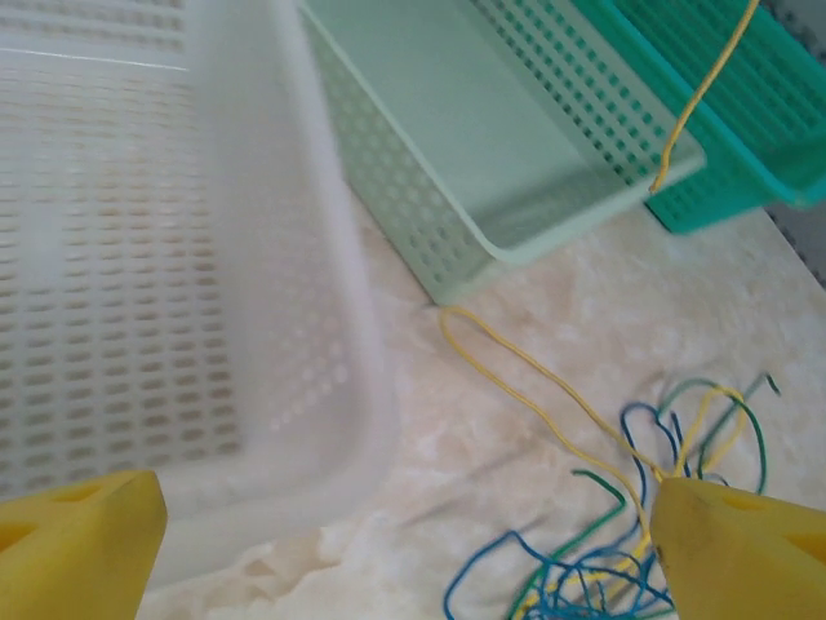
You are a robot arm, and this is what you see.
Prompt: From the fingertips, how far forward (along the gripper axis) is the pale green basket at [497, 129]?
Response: 403 mm ahead.

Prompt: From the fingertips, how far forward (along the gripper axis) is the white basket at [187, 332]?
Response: 170 mm ahead.

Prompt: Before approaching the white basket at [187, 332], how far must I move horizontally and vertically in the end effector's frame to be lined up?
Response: Shift 119 mm left and 57 mm down.

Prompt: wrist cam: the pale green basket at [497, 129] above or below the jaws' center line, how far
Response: 22 mm up in the tool frame.

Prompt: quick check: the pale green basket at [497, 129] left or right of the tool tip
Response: For the pale green basket at [497, 129], it's right.

